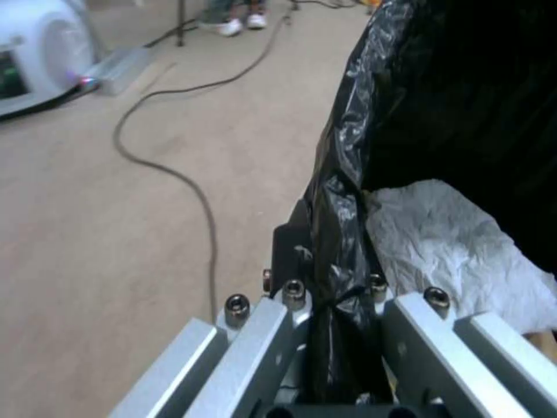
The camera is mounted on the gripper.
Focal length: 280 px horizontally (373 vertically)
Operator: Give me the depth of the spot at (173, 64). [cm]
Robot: The camera is 112.1 cm from the spot at (173, 64).
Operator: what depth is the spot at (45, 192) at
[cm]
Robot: 71.9 cm.
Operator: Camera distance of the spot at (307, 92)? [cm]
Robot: I'd estimate 99.8 cm.
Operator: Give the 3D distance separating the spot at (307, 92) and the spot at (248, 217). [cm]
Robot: Around 49.5 cm.
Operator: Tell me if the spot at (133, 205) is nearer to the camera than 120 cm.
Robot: Yep
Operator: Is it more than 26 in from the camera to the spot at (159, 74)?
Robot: Yep
